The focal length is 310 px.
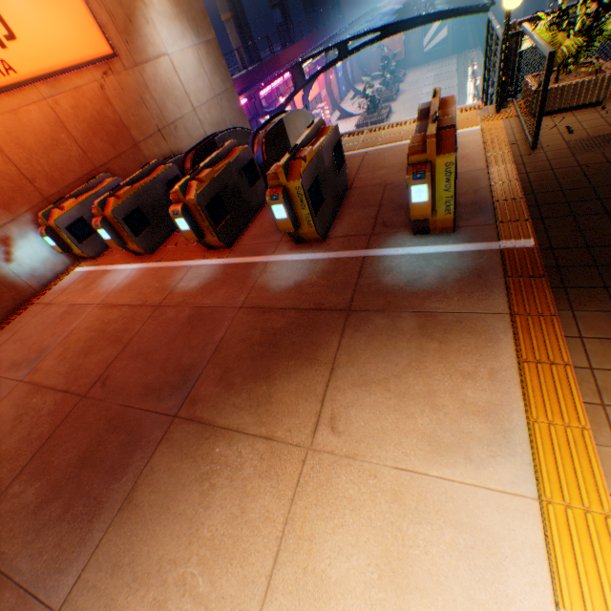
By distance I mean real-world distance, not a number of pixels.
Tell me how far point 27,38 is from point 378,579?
10.0 m

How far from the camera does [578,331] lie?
2494 millimetres

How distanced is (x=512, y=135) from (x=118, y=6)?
9.98m

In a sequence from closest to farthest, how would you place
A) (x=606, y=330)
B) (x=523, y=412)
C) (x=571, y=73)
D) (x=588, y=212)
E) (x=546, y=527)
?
(x=546, y=527), (x=523, y=412), (x=606, y=330), (x=588, y=212), (x=571, y=73)

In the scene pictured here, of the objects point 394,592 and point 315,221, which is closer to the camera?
point 394,592

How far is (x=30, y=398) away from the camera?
402 centimetres

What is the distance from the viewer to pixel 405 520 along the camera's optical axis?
1.96 metres

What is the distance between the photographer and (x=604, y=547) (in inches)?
64.1

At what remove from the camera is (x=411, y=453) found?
2.22m

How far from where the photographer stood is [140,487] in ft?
8.75

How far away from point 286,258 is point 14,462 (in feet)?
13.0

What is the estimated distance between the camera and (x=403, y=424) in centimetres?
239

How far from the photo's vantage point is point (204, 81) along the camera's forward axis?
10.7 meters

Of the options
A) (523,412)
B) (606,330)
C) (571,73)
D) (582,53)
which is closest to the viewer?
(523,412)

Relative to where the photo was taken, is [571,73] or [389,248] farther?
[571,73]

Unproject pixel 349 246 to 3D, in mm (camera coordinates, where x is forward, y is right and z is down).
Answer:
(4297, 624, -826)

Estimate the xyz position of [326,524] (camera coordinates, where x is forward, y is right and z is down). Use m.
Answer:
(2.07, 0.15, 1.49)

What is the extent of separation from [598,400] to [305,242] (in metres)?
3.64

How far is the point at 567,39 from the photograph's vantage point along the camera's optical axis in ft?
16.0

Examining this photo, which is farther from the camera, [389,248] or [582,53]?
[582,53]

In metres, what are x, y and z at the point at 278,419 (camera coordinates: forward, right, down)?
(2.74, -0.24, 1.02)

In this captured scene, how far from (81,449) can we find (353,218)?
14.8 feet

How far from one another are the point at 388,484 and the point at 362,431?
41 centimetres
